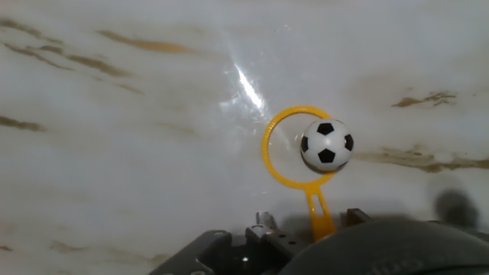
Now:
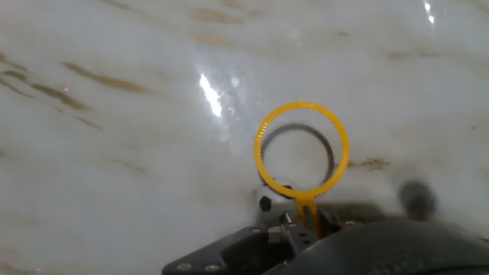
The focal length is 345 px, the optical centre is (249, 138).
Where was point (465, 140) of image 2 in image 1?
out of view
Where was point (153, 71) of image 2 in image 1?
out of view
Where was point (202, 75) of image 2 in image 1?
out of view
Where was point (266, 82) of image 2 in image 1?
out of view
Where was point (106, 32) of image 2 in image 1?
out of view
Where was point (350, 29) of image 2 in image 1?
out of view
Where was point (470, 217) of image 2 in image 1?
out of view
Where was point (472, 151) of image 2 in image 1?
out of view
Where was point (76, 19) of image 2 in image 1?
out of view
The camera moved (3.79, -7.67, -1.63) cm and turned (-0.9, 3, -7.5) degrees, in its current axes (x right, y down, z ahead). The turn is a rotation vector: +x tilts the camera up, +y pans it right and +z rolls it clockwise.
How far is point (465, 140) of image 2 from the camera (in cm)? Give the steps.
Same point in image 1: out of view, so can't triangulate
Estimated depth ≈ 27.7 cm
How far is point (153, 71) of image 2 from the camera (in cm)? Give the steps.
Same point in image 1: out of view, so can't triangulate
Estimated depth ≈ 27.5 cm
